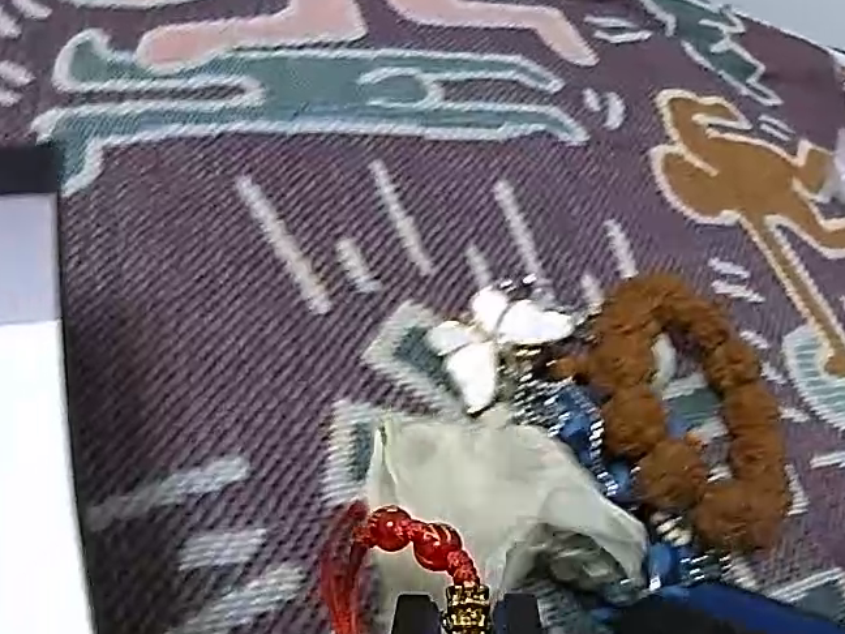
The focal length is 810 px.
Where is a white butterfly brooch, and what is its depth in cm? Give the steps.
Pixel: (501, 318)
Edge pixels: (448, 378), (534, 303)
Size in the image = √((534 − 448)² + (378 − 303)²) = 114 px
Real size ≈ 3.4 cm
Depth = focal length × real size ÷ size in the image = 810 × 3.4 ÷ 114 = 24.2 cm
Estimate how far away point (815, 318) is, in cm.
32.1
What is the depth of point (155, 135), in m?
0.24
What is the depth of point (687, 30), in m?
0.46
